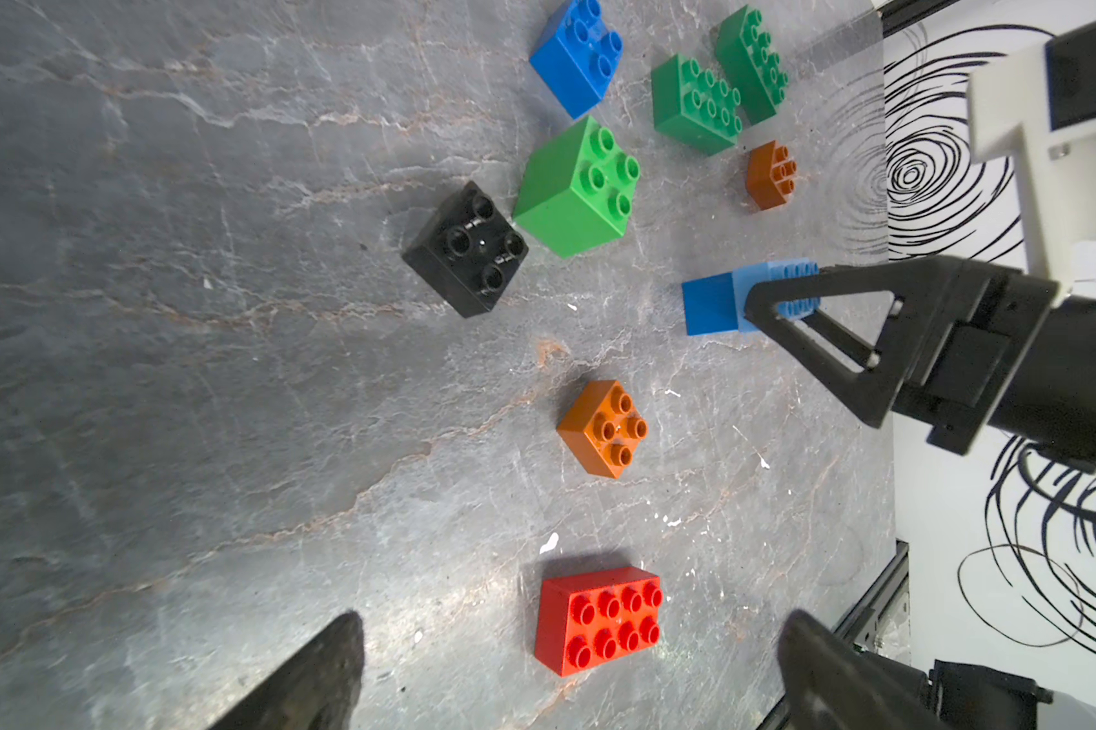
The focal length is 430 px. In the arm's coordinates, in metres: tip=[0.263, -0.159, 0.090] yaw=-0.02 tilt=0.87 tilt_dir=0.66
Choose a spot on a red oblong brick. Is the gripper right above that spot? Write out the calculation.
Red oblong brick: pixel (597, 620)
Spot straight below the gripper: (411, 541)
Gap right in the picture ≈ 0.076 m
Gap up in the picture ≈ -0.043 m
Picture right, in the arm's axes = (cos(yaw), sin(yaw)) = (cos(-0.02), sin(-0.02)) = (1.000, -0.020)
Picture up, in the arm's axes = (-sin(yaw), cos(yaw)) = (0.020, 1.000)
Move = gap right * picture right + gap up * picture up = 0.076 * (1.000, -0.020) + (-0.043) * (0.020, 1.000) = (0.075, -0.045) m
Target = tip + move = (0.263, -0.159) + (0.075, -0.045) = (0.338, -0.204) m
Distance to move = sqrt(0.075^2 + (-0.045)^2) = 0.087 m
Lined up (within 0.02 m)? 0.087 >= 0.02, so no
